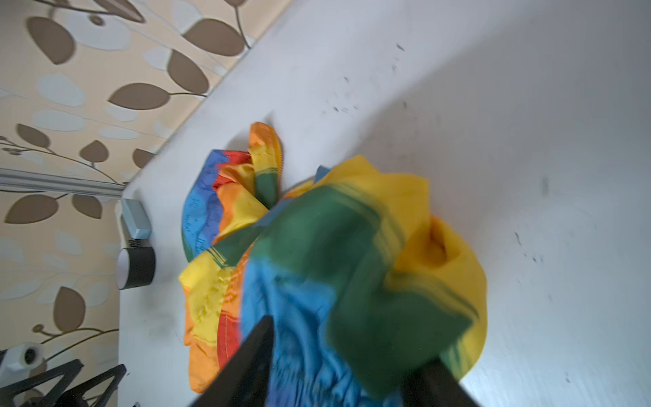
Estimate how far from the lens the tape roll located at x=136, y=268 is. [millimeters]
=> 505 millimeters or so.
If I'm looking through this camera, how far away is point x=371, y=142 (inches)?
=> Somewhere near 10.5 inches.
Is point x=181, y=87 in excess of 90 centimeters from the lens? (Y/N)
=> N
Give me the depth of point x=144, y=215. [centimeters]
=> Depth: 59.1 centimeters.
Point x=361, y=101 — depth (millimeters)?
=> 279 millimeters, roughly.
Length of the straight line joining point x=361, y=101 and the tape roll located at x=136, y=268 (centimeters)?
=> Around 58.3 centimeters, point to point.
